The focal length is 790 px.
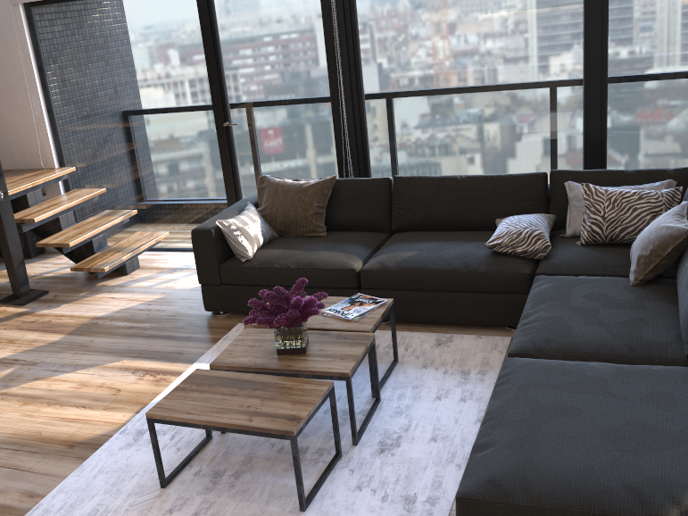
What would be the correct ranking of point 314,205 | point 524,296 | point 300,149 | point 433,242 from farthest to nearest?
point 300,149
point 314,205
point 433,242
point 524,296

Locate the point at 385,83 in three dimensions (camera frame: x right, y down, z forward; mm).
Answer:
(277, -1188, 5451)

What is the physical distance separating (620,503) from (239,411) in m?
1.41

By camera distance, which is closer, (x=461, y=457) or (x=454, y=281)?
(x=461, y=457)

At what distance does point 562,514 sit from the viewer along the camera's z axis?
2317 mm

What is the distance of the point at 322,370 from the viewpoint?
3304 millimetres

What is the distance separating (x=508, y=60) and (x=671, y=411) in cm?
301

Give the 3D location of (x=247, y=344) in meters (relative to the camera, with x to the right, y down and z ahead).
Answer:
(-0.45, 0.40, 3.63)

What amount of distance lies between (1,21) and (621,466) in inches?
227

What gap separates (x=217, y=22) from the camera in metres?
5.71

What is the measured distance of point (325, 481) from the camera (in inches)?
123

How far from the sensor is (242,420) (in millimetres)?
2962

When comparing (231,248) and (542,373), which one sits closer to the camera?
(542,373)

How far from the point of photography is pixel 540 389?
2942 mm

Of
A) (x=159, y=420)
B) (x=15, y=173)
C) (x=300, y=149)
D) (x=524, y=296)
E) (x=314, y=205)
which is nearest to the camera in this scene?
(x=159, y=420)

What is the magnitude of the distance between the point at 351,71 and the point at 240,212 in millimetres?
1269

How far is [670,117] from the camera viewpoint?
4944mm

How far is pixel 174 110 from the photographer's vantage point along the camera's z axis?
6.04m

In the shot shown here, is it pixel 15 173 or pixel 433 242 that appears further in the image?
pixel 15 173

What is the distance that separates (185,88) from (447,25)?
202 centimetres

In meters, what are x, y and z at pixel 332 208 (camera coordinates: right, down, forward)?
(-0.08, -0.33, 5.22)

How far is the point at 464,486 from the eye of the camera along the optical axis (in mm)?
2461

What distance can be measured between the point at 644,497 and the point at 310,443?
151 centimetres
